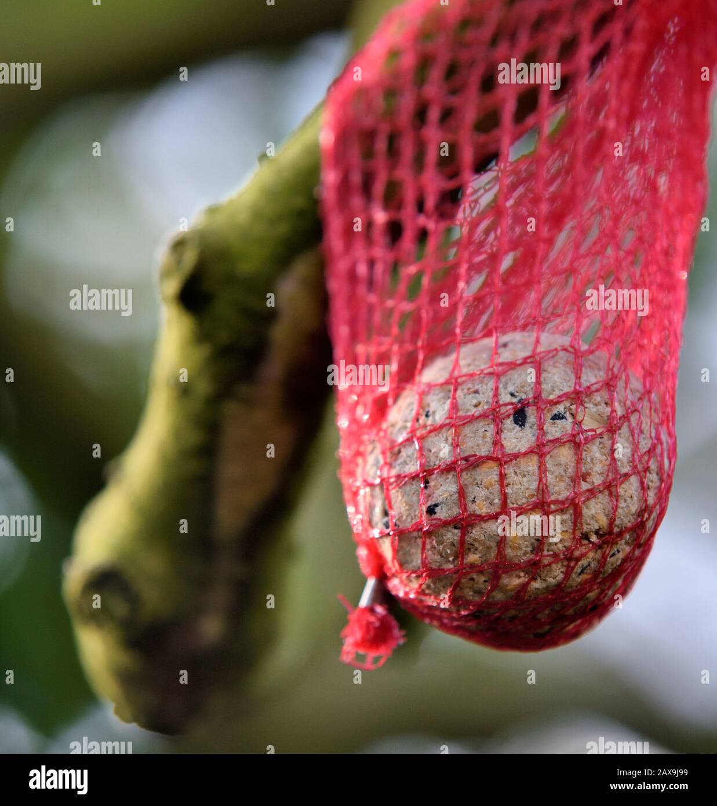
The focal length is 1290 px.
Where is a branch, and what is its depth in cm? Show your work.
Pixel: (208, 454)
Endpoints: (141, 725), (315, 115)
Size in the image = √((315 − 141)² + (725 − 115)²) = 634 px
Actual size ≈ 14.7 cm
Depth = focal length × actual size / size in the image = 1290 × 14.7 / 634 = 29.9 cm
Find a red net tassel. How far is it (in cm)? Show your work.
Pixel: (370, 630)
Endpoints: (367, 669), (374, 577)
Size in the image = √((374 − 367)² + (669 − 577)²) = 92 px
Actual size ≈ 1.8 cm
Depth = focal length × actual size / size in the image = 1290 × 1.8 / 92 = 25.2 cm
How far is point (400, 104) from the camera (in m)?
0.252
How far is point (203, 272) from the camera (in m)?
0.272
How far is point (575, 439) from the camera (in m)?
0.230
